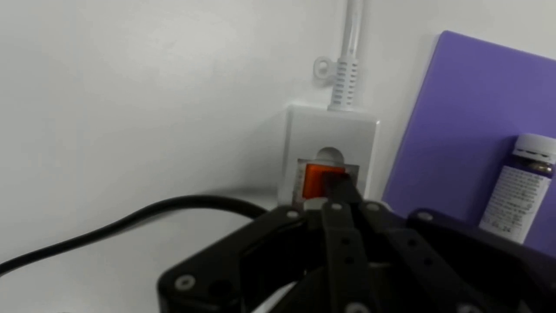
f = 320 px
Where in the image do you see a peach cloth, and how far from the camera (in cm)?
not in view
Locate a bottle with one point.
(517, 195)
